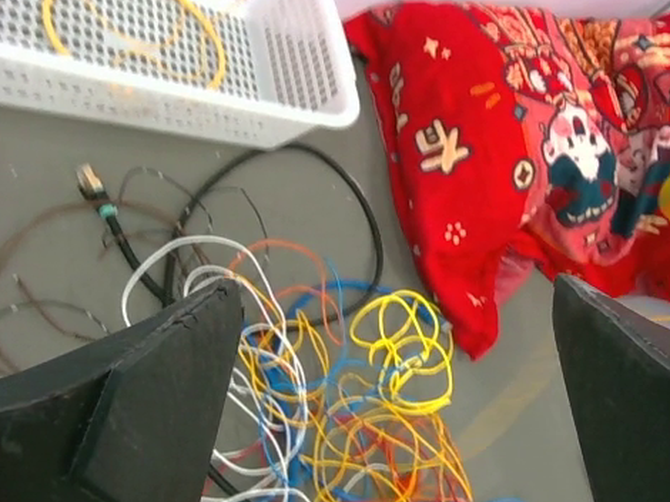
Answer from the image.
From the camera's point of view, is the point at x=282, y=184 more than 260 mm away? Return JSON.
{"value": true}
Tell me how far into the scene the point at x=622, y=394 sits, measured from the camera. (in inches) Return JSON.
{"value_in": 3.9}
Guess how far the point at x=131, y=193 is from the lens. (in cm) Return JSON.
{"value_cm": 47.6}
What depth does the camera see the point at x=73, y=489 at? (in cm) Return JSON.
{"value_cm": 7.9}
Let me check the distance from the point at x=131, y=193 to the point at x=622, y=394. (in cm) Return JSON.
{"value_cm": 44.3}
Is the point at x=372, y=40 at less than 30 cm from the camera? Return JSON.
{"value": false}
